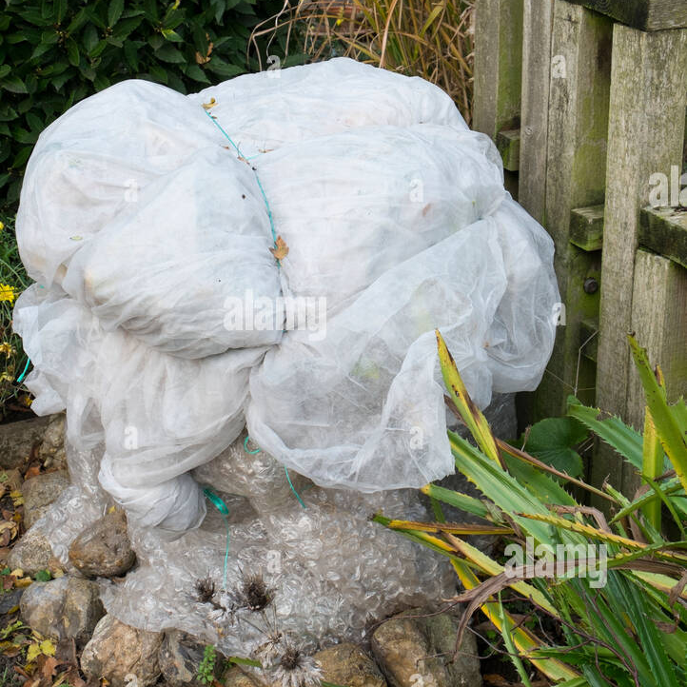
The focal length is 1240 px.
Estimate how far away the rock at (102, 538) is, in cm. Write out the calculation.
Opposite edges: (112, 507), (112, 578)
Real size: about 17.6 cm
Size in pixels = 578 - 507 = 71 px
Distance from the camera = focal length * real size / size in pixels = 1240 * 17.6 / 71 = 307.4 cm
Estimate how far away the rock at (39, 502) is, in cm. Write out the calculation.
Opposite edges: (67, 472), (23, 523)
Real size: about 19.2 cm
Size in pixels = sqrt((67 - 23)^2 + (523 - 472)^2) = 67 px
Distance from the camera = focal length * real size / size in pixels = 1240 * 19.2 / 67 = 355.3 cm
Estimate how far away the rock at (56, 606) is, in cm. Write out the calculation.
Opposite edges: (20, 610), (104, 610)
Real size: about 21.5 cm
Size in pixels = 104 - 20 = 84 px
Distance from the camera = focal length * real size / size in pixels = 1240 * 21.5 / 84 = 317.4 cm
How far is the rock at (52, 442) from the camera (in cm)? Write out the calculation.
Opposite edges: (53, 417), (55, 470)
Real size: about 16.1 cm
Size in pixels = sqrt((55 - 53)^2 + (470 - 417)^2) = 53 px
Distance from the camera = focal length * real size / size in pixels = 1240 * 16.1 / 53 = 376.7 cm
